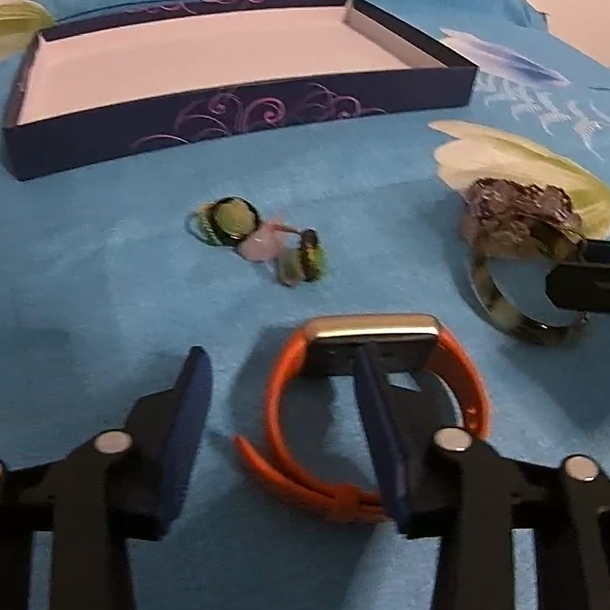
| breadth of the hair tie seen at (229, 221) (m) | 0.027 |
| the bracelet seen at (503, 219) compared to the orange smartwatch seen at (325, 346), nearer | orange smartwatch |
